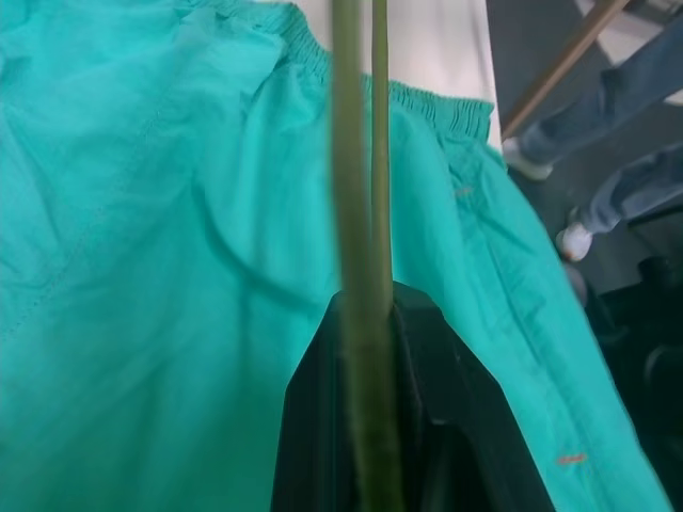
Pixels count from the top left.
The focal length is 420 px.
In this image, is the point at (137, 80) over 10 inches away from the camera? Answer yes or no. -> No.
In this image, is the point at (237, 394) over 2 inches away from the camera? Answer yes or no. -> Yes.
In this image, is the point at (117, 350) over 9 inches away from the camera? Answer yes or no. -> No.
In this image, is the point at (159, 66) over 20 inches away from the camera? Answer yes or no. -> No.
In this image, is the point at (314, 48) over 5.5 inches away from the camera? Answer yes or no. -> Yes.
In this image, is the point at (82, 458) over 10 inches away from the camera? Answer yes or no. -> No.
